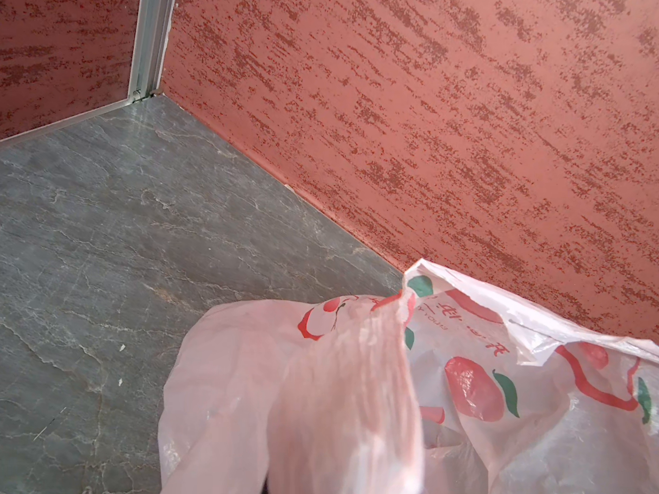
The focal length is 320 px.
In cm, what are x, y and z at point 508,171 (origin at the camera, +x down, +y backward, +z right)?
(-10.2, -49.1, 25.4)

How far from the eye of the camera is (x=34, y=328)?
23.7cm

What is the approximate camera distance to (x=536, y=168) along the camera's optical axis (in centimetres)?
48.2

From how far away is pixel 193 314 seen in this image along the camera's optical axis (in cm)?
32.5

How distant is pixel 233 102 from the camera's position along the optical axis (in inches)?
21.17

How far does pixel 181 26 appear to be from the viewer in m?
0.492

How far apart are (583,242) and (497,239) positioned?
11.3 centimetres

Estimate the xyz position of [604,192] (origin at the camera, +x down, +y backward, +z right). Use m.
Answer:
(-0.069, -0.479, 0.374)

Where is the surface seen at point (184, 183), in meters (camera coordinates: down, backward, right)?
(-0.084, -0.431, -0.206)

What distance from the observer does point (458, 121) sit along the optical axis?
0.473 metres

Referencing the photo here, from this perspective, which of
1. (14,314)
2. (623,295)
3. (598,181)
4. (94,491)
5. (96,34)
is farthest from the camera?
(623,295)

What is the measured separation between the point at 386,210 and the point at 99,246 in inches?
17.04

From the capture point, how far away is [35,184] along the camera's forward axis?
12.20 inches

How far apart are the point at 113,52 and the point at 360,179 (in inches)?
16.79

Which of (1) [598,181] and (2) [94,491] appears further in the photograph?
(1) [598,181]

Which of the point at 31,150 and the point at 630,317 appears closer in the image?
the point at 31,150

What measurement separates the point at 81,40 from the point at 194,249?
1.024 ft

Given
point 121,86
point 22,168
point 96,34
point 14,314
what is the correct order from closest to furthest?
1. point 14,314
2. point 22,168
3. point 96,34
4. point 121,86

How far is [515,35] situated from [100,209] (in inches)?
20.59

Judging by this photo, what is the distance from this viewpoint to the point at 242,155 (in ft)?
1.792

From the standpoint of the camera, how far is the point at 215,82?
1.727 ft

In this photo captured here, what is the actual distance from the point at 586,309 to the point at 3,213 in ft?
2.677

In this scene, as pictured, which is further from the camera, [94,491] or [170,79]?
[170,79]
